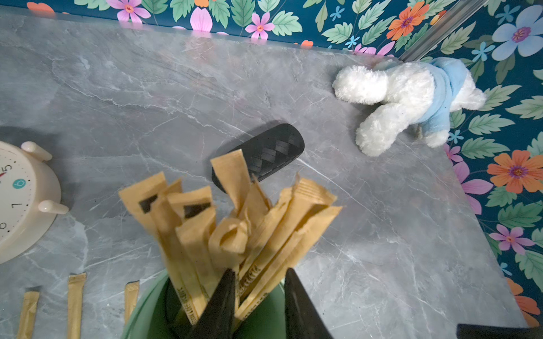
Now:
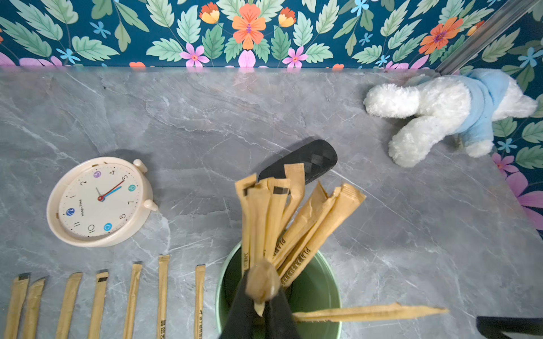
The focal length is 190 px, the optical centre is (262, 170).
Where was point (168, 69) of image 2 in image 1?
[92, 20]
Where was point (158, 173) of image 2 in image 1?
[71, 162]
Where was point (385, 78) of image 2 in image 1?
[354, 61]
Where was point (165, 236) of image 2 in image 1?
[80, 248]
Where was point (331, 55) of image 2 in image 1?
[300, 28]
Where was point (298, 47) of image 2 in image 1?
[263, 12]
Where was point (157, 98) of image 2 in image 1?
[71, 58]
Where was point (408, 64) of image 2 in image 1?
[375, 49]
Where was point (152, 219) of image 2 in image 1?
[59, 225]
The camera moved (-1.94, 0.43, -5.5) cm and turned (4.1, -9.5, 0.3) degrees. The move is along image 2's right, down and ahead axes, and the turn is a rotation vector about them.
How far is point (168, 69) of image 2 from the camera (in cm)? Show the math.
Same point in image 1: (92, 20)
Lens distortion: small, but non-square pixels can throw off triangulation
Estimated depth ~ 42.8 cm
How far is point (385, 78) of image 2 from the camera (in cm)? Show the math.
Same point in image 1: (354, 61)
Lens distortion: small, but non-square pixels can throw off triangulation
Estimated depth ~ 51.7 cm
